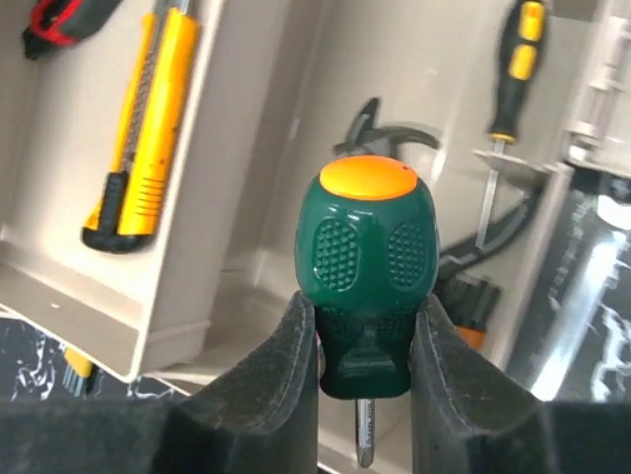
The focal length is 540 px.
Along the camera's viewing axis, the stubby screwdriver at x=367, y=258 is 114 mm out.
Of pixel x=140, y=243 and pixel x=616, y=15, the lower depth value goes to pixel x=616, y=15.
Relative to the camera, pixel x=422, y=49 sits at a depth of 344 mm.
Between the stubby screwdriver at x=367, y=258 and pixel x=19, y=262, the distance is 292 mm.
